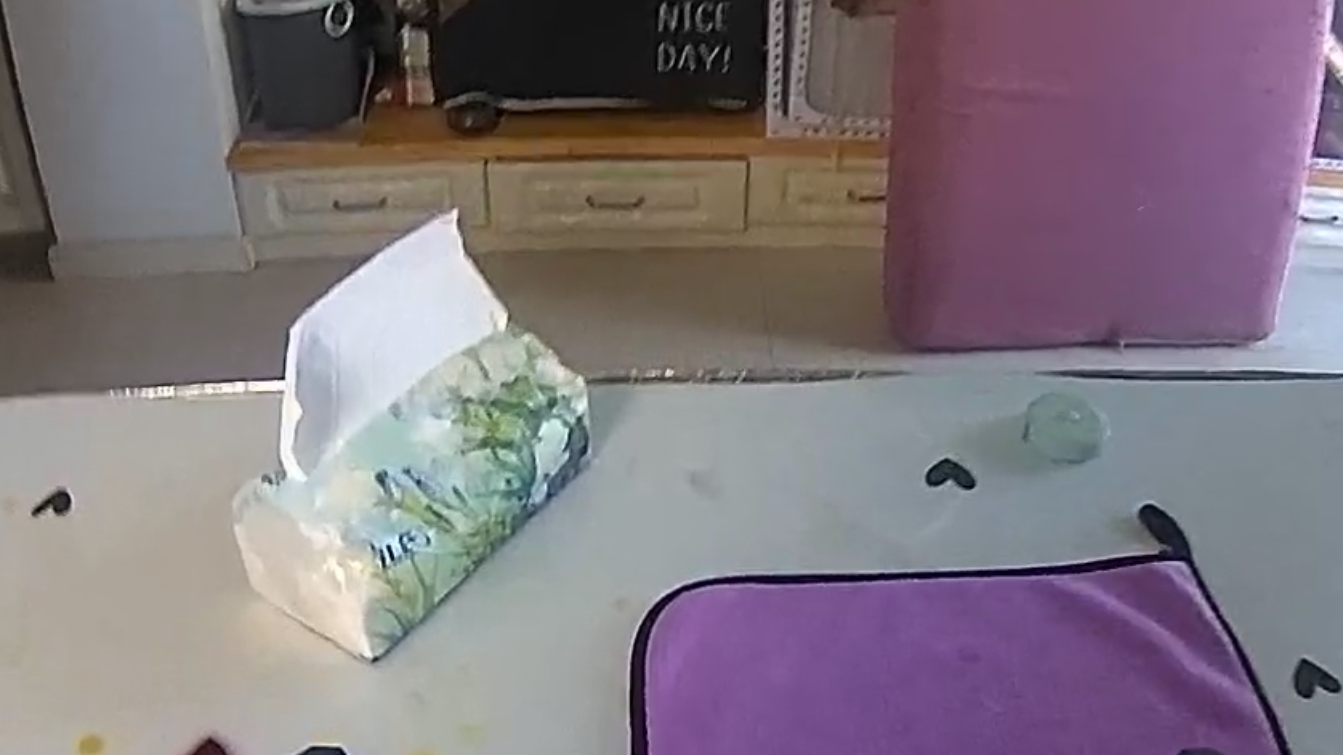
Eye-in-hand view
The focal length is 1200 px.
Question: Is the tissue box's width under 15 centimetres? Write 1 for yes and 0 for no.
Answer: 1

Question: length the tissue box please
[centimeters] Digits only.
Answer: 18.5

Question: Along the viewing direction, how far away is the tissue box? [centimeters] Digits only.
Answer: 49.6

